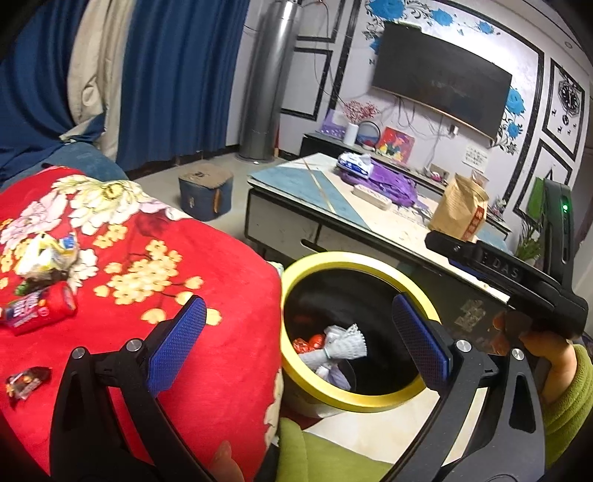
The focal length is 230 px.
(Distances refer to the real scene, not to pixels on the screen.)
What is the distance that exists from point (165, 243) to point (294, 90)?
2401 millimetres

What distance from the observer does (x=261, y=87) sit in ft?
6.028

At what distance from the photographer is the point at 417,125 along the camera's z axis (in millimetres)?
1661

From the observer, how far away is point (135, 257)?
8.10 inches

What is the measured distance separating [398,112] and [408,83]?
303mm

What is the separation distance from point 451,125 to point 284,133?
1734mm

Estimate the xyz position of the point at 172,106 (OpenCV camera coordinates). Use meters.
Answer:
(-1.013, -1.057, 1.447)

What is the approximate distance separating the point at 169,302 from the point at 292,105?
8.056 ft

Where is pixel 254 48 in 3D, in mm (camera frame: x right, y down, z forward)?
(-430, -1932, 1724)

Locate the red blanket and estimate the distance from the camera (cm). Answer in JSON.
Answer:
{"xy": [208, 267], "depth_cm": 21.3}

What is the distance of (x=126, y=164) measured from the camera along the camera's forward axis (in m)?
1.350

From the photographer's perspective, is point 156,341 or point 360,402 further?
point 360,402

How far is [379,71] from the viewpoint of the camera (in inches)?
60.97

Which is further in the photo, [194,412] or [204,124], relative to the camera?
[204,124]

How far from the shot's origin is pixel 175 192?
145.7cm

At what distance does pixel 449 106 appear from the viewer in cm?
138.4

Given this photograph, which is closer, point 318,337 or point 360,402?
point 360,402

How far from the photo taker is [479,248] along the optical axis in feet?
0.401

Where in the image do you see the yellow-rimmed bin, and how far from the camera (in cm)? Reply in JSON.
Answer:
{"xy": [335, 402], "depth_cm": 18.7}
